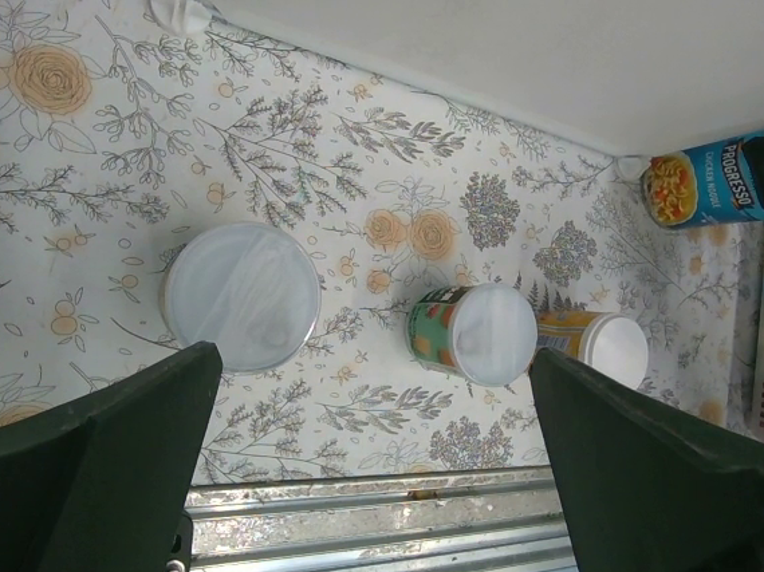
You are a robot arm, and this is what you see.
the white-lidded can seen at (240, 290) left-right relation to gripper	left
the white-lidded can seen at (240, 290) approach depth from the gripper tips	3.2 inches
